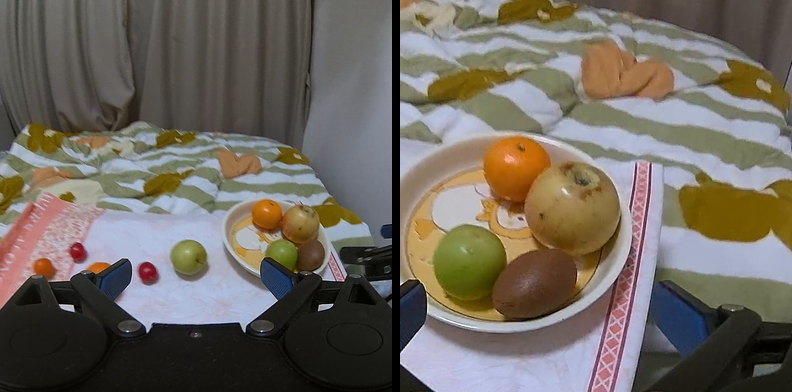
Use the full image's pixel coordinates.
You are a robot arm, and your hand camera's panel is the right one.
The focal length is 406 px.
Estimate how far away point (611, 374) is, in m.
0.250
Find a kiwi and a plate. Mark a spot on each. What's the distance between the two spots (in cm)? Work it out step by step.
Kiwi: pixel (533, 283), depth ≈ 24.9 cm
Plate: pixel (400, 203), depth ≈ 33.1 cm
Gap in the image plane ≈ 12.3 cm
Depth gap = 33.1 - 24.9 = 8.2 cm
Straight-line distance = sqrt(gap in the image plane^2 + depth gap^2) = sqrt(12.3^2 + 8.2^2) = 14.8 cm
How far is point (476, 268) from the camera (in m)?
0.264
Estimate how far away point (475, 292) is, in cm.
26.9
